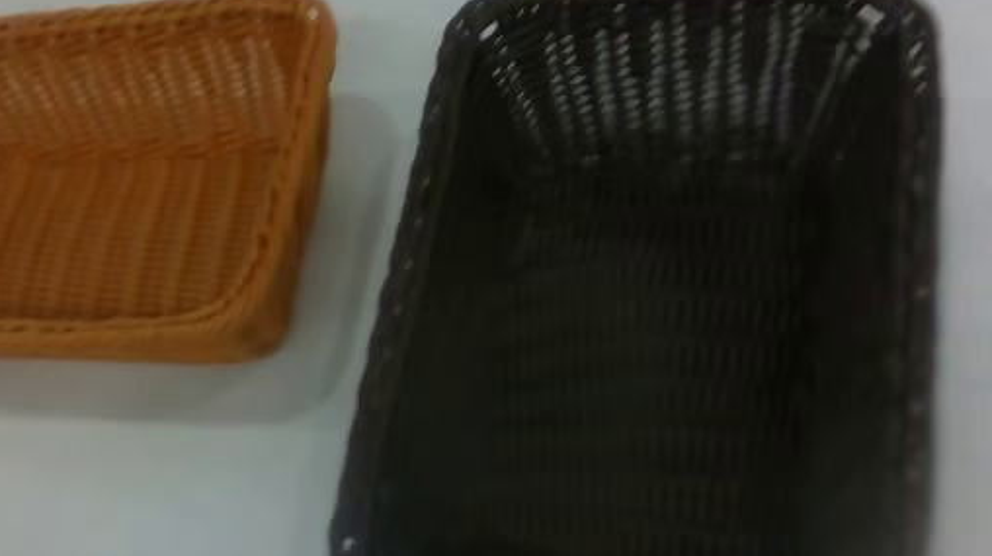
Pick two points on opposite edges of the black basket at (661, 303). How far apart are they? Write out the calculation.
True span ≈ 19.9 cm
Opposite edges: (384, 285), (934, 355)
Span in pixels = √((934 − 384)² + (355 − 285)²) = 554 px
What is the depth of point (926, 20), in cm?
47.0
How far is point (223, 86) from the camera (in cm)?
63.9
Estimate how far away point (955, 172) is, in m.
0.539
